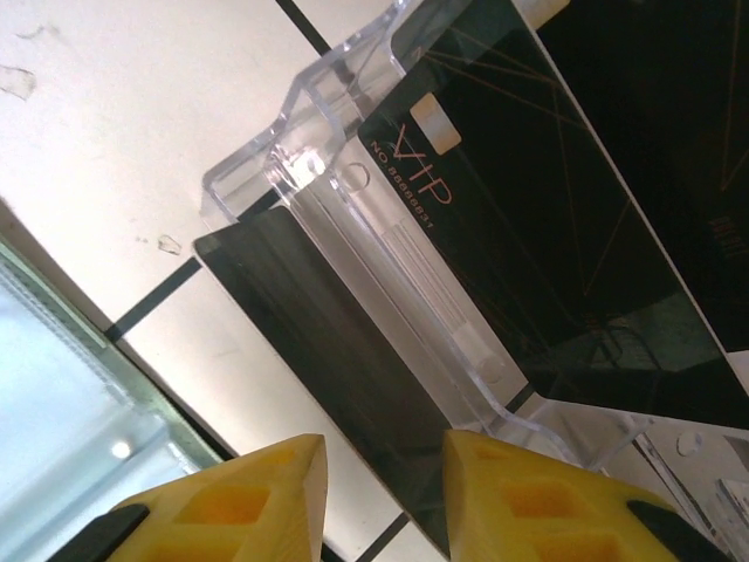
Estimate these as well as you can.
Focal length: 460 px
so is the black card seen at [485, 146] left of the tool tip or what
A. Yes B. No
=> B. No
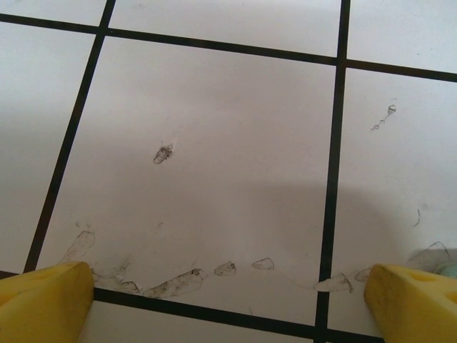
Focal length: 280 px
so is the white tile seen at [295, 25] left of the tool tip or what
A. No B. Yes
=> A. No
